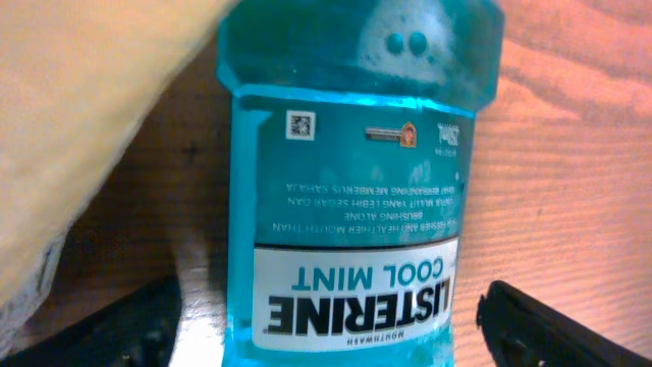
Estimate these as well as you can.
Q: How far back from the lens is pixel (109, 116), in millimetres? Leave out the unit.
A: 79
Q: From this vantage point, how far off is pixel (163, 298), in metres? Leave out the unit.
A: 0.089
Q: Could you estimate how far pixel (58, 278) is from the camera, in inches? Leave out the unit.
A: 3.3
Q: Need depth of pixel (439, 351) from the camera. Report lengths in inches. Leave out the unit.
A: 3.4
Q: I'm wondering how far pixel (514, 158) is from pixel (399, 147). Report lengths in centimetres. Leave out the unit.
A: 8.5
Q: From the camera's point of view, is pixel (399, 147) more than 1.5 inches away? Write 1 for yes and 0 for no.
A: 1
